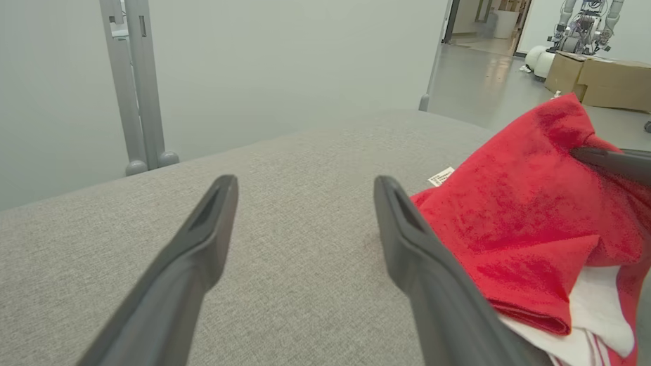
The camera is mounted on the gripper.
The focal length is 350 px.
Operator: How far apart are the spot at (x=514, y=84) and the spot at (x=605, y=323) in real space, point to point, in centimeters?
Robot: 274.6 centimeters
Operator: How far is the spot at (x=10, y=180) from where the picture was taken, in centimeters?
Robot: 50.0 centimeters
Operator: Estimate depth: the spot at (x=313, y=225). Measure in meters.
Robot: 0.300 meters
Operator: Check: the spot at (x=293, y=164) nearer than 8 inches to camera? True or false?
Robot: false
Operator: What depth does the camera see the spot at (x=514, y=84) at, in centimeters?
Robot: 257.1 centimeters
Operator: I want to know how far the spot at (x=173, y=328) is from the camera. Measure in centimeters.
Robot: 6.4 centimeters
